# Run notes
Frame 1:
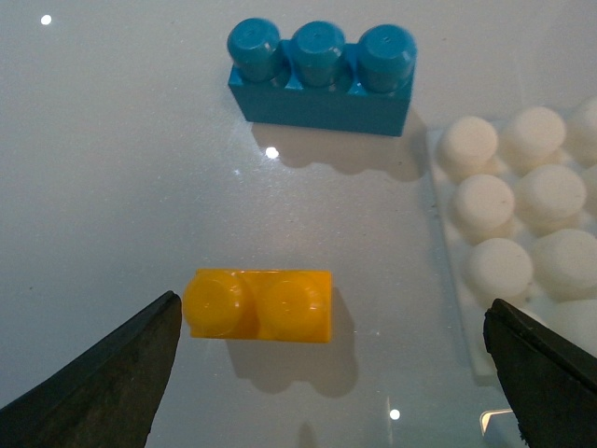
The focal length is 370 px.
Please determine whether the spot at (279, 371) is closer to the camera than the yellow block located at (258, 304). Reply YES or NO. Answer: NO
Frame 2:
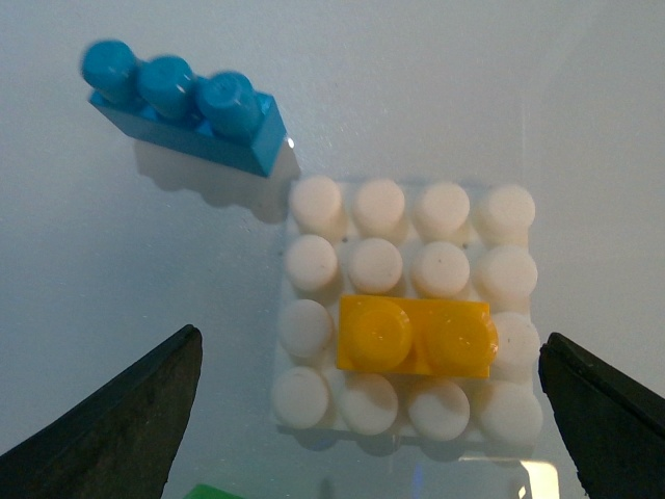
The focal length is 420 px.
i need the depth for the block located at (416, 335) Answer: 16.7 cm
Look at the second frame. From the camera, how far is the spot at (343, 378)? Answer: 18.9 cm
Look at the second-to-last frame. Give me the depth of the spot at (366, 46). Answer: 16.7 cm
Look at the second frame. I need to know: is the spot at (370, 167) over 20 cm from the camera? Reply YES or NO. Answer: YES
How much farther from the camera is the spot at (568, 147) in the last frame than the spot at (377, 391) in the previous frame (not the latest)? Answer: 8.5 cm
